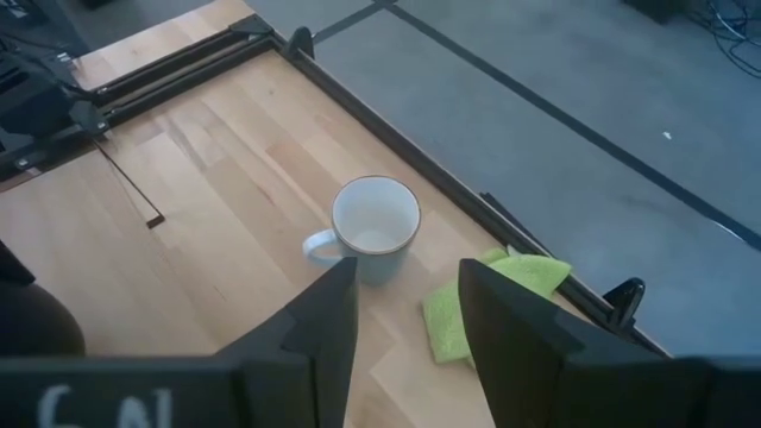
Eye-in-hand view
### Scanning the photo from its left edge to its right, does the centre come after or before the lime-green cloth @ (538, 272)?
before

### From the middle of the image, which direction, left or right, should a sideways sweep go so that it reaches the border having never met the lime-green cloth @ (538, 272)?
left

